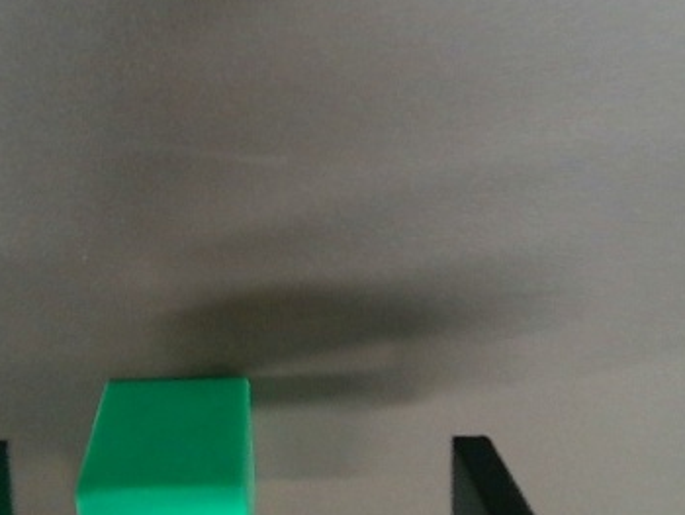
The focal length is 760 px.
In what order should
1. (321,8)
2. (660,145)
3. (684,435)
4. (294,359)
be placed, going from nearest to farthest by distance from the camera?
(321,8) → (660,145) → (294,359) → (684,435)

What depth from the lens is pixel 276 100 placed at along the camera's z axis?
15.3cm

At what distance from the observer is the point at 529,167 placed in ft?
0.542

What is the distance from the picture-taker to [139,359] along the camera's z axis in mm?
184

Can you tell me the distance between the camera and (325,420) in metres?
0.197

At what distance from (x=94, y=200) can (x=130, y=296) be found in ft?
0.084

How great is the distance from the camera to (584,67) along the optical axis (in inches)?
6.08

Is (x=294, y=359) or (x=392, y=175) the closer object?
(x=392, y=175)

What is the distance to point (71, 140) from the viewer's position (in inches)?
6.03

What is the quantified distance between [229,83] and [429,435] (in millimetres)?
106

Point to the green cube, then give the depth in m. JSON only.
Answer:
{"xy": [165, 490], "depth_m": 0.160}

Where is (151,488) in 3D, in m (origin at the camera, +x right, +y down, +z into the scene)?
(-0.040, 0.048, 0.159)

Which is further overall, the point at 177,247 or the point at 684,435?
the point at 684,435

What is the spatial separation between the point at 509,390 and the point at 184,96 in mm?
109

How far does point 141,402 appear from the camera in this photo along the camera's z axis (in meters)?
0.180

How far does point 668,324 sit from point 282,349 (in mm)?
92

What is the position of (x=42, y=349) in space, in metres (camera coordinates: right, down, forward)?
(-0.072, 0.022, 0.180)

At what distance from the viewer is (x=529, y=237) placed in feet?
0.571
